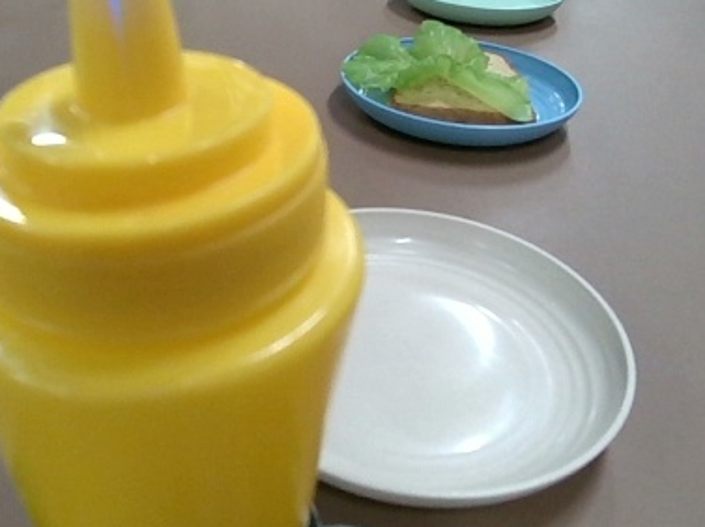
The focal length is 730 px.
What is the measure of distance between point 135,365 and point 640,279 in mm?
421

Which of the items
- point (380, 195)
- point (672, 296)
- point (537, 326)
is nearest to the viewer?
point (537, 326)

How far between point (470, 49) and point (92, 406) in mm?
594

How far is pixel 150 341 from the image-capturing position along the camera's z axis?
6.1 cm

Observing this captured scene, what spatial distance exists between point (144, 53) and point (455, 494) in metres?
0.241

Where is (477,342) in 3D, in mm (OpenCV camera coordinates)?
(62, 39, 370)

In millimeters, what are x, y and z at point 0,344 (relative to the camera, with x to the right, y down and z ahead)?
(-31, 7, 61)

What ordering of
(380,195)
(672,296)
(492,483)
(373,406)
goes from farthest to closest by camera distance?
(380,195) → (672,296) → (373,406) → (492,483)

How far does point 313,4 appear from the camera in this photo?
2.737ft

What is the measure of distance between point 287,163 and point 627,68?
745 mm

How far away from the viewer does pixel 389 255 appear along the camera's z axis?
0.416 meters

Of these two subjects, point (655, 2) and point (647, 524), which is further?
point (655, 2)

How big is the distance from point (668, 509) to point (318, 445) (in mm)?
271

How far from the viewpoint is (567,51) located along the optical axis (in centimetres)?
76.2

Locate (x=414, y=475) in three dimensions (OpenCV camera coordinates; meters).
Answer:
(0.024, 0.085, 0.296)

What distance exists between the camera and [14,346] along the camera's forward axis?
0.061 m

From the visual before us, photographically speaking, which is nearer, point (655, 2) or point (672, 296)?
point (672, 296)

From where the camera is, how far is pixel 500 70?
0.614m

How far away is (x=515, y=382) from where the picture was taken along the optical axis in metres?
0.350

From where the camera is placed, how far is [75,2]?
60 millimetres

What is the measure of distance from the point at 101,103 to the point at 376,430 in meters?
0.273

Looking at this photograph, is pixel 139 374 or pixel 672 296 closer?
pixel 139 374

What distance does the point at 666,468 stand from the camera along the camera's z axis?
0.324m
